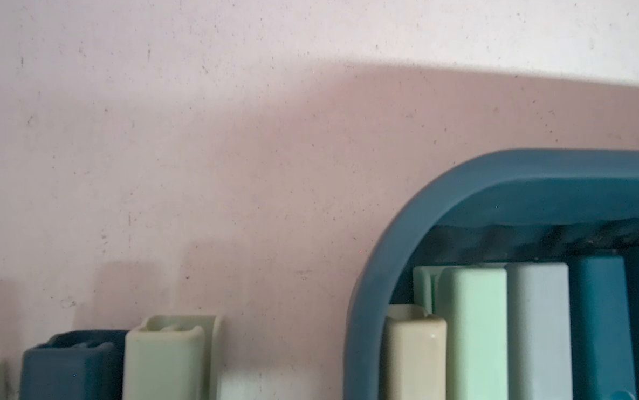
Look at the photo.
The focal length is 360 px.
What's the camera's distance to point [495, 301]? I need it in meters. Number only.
0.116
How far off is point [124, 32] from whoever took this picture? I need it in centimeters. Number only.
15.3
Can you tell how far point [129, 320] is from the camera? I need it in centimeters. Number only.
13.6
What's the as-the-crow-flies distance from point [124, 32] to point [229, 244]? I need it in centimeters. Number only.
8.7
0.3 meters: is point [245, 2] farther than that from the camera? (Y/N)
N.
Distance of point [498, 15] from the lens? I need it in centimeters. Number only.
17.9
